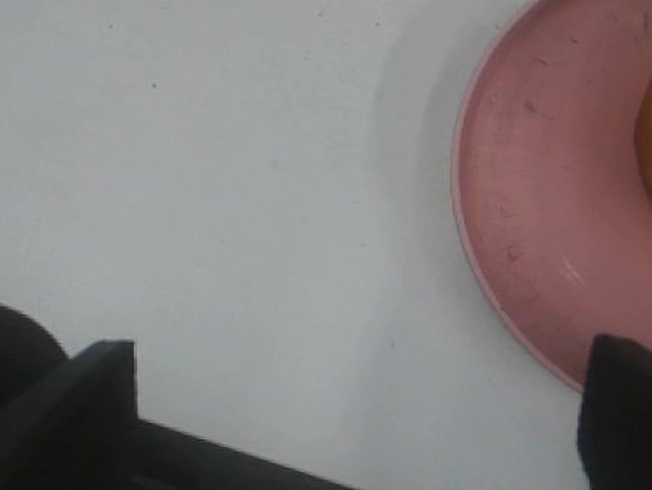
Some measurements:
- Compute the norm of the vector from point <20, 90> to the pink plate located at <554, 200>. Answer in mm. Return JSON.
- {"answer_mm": 235}
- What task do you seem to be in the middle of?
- I seem to be picking up or placing an orange-brown object on a pink plate, though only its edge is visible.
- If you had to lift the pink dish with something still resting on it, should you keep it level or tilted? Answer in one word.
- Level
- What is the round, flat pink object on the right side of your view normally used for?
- Serving or holding food
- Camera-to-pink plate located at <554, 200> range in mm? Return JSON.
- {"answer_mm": 320}
